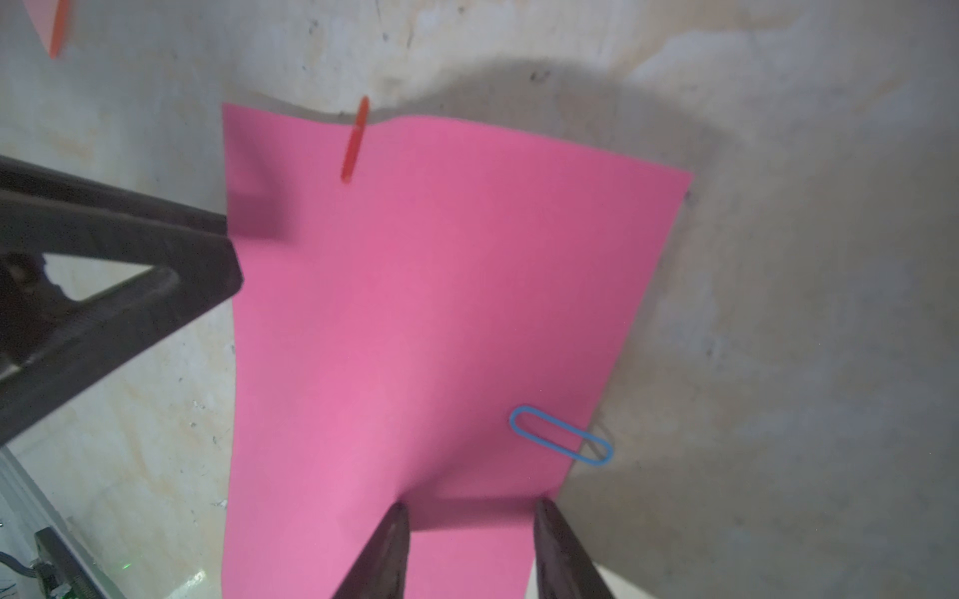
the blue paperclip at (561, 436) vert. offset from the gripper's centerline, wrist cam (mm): 25 up
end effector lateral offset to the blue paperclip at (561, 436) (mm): 22 right
